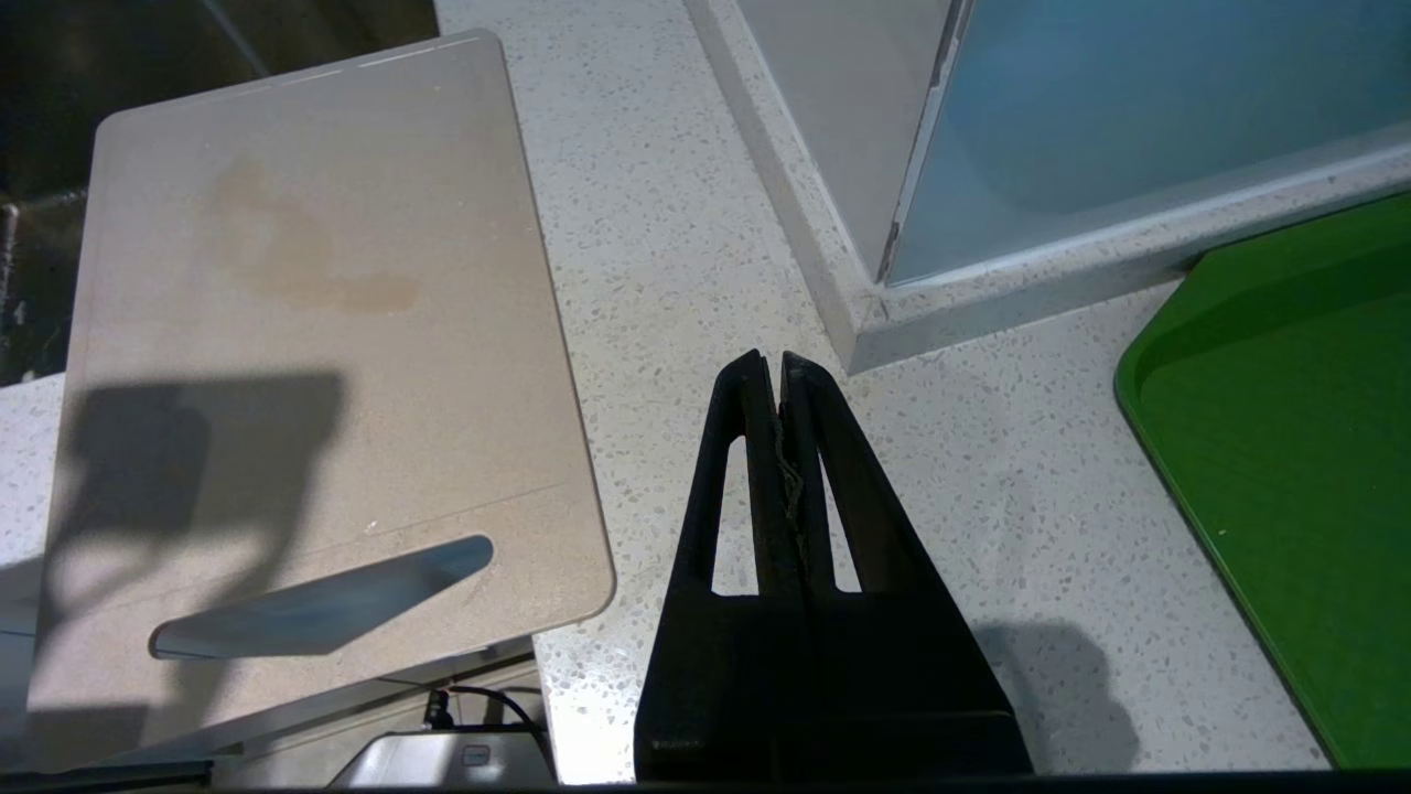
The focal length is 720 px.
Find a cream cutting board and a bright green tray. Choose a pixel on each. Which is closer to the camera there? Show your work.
Cream cutting board: pixel (309, 331), depth ≈ 39.8 cm
Bright green tray: pixel (1289, 440), depth ≈ 34.2 cm
Comparison: 34.2 < 39.8
Closer: bright green tray
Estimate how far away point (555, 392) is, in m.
0.375
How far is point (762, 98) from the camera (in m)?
0.395
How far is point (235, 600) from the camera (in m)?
0.339
